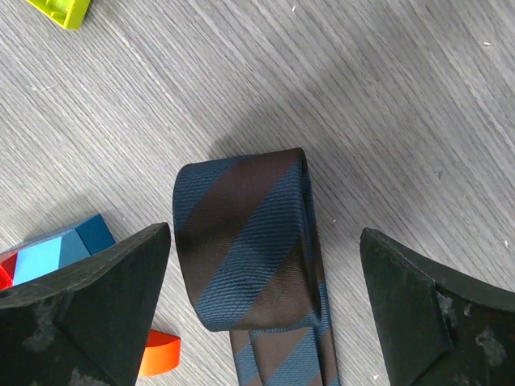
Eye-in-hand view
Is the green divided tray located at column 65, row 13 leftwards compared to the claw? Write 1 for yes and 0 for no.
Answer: 1
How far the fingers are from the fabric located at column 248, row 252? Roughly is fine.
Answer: About 2 centimetres
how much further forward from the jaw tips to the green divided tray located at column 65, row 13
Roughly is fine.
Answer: About 8 centimetres
